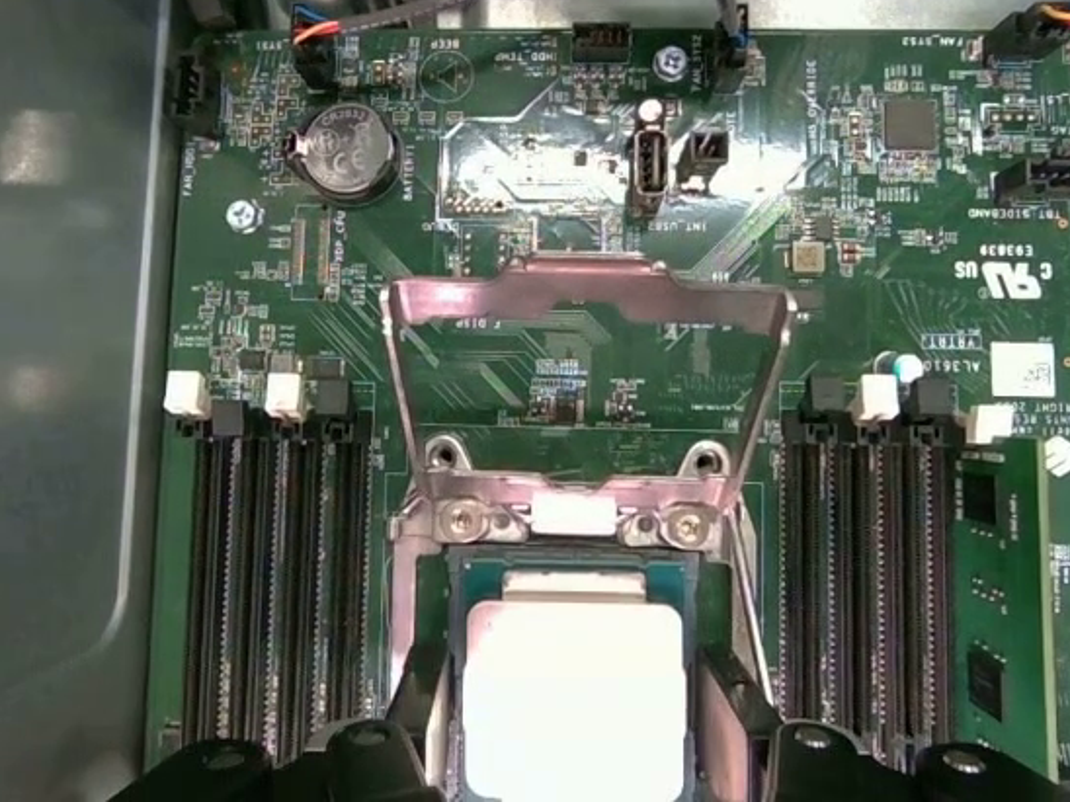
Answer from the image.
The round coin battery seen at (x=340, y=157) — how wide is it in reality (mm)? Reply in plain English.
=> The breadth of the round coin battery seen at (x=340, y=157) is about 23 millimetres.
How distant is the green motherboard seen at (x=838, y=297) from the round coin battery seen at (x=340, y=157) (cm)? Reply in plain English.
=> The distance from the round coin battery seen at (x=340, y=157) to the green motherboard seen at (x=838, y=297) is 11.1 centimetres.
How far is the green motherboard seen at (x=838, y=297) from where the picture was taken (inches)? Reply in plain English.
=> The green motherboard seen at (x=838, y=297) is at a depth of 6.5 inches.
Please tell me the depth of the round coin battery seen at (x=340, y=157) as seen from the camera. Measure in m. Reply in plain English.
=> The round coin battery seen at (x=340, y=157) has a depth from the camera of 0.166 metres.
